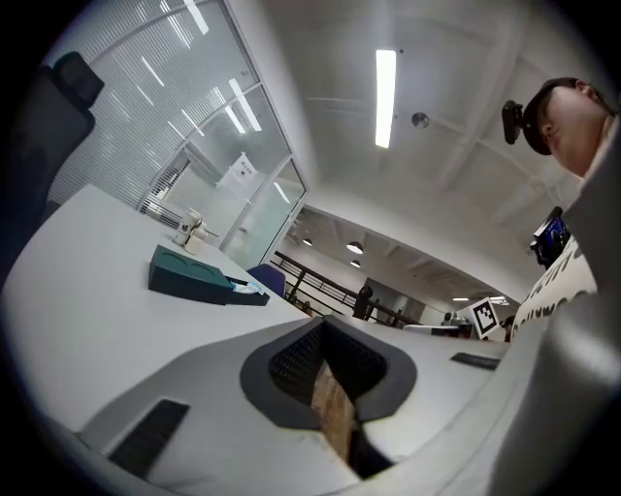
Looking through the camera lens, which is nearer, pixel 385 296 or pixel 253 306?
pixel 253 306

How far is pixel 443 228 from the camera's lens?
222.2cm

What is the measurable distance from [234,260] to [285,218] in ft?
4.025

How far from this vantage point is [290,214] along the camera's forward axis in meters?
2.777

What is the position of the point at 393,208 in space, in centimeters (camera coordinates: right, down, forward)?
(142.4, -67.2, 256.7)

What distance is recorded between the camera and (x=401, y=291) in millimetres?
5173

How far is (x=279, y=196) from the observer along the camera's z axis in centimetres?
233.3

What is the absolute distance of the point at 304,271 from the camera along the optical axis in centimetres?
258.7

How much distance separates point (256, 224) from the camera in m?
2.130

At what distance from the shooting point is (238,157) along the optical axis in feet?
4.399

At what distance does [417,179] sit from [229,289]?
364.3cm

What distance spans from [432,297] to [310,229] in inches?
227.65

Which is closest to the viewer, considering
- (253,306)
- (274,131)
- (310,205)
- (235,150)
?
(253,306)

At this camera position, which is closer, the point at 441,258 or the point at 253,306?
the point at 253,306

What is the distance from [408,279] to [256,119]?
257.41 inches

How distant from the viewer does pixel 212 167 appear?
1.142 meters

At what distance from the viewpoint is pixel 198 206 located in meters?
1.202

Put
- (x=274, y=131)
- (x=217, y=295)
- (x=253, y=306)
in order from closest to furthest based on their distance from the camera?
(x=217, y=295) < (x=253, y=306) < (x=274, y=131)

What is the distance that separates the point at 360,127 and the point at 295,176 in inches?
58.40

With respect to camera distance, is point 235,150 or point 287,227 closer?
point 235,150

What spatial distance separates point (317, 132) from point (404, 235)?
239.3 cm

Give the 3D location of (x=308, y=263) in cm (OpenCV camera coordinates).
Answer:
(-43.1, 77.8, 583.7)

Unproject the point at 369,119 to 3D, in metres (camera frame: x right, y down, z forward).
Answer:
(0.836, -2.072, 1.910)
